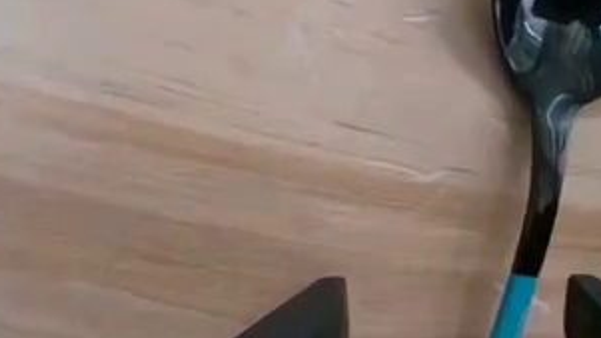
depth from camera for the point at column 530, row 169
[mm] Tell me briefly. In camera coordinates, the point at column 530, row 169 has a depth of 113 mm.
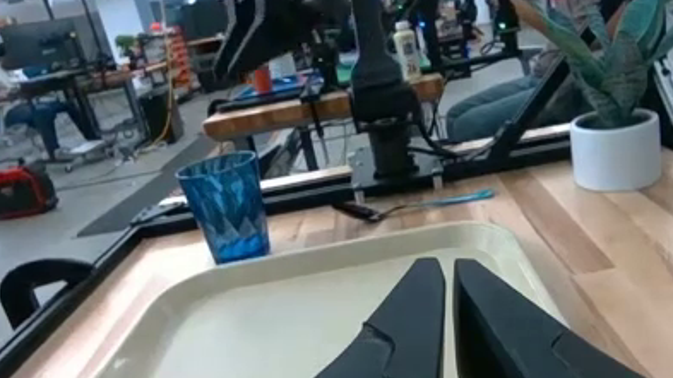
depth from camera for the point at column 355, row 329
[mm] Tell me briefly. In camera coordinates, the point at column 355, row 329 has a depth of 459 mm.
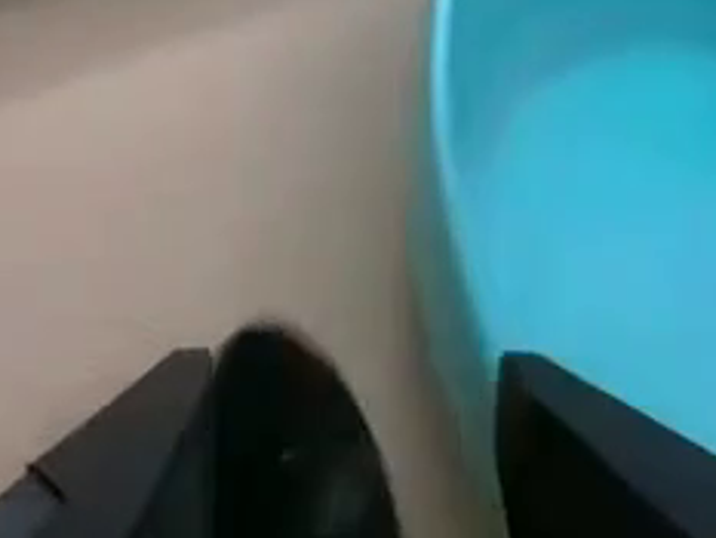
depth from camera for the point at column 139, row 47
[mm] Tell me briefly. In camera coordinates, the point at column 139, row 47 has a depth of 172 mm.
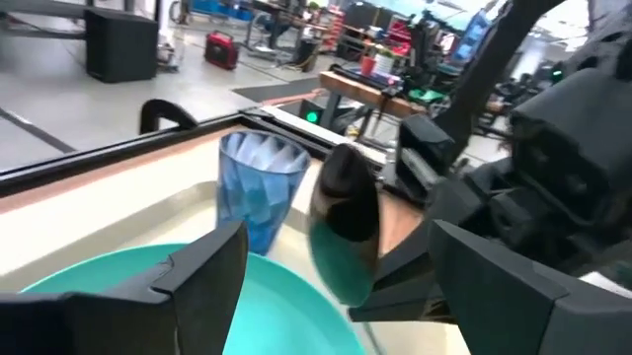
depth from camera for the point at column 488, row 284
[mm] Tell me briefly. In camera coordinates, the point at column 488, row 284 has a depth of 76 mm.
